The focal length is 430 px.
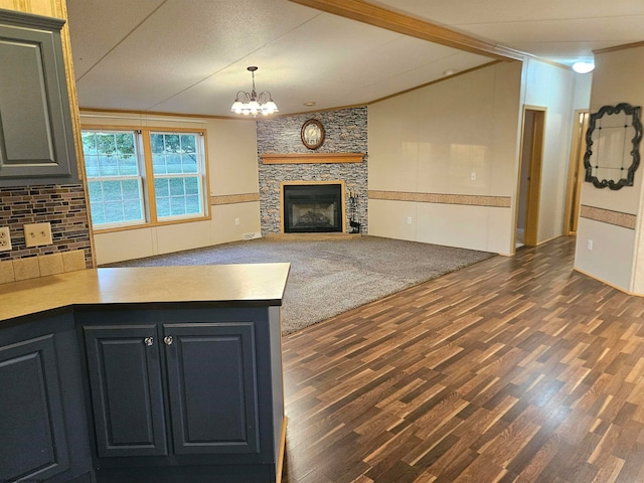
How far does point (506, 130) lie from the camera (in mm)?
6121

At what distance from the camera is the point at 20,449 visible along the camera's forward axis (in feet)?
5.91

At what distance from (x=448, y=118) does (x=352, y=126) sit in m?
1.91

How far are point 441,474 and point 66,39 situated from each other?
2.82 m

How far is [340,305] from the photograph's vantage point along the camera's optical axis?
4.36m

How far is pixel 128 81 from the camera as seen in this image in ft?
15.6

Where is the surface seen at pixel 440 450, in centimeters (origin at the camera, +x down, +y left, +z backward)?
(107, -61, -222)

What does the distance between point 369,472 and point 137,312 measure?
4.32 ft

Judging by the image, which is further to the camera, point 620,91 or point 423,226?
point 423,226

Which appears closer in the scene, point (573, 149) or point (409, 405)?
point (409, 405)

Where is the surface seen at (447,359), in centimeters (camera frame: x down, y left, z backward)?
(87, -92, -319)

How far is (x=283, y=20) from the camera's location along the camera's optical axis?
3.40 meters

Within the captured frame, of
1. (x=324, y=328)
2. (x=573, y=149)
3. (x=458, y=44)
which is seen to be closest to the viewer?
(x=324, y=328)

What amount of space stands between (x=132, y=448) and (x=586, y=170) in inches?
214

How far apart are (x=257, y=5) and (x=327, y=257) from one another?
4017 millimetres

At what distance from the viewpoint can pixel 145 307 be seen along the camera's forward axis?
1.84 m

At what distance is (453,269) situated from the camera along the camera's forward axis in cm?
567

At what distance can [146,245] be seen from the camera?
6906 mm

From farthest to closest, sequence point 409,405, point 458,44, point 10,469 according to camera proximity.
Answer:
1. point 458,44
2. point 409,405
3. point 10,469

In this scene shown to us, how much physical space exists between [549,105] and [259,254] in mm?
5056

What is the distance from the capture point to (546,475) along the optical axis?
2.02 m

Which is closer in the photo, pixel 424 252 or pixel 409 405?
pixel 409 405

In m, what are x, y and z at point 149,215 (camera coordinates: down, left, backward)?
(-0.41, 2.77, -6.94)
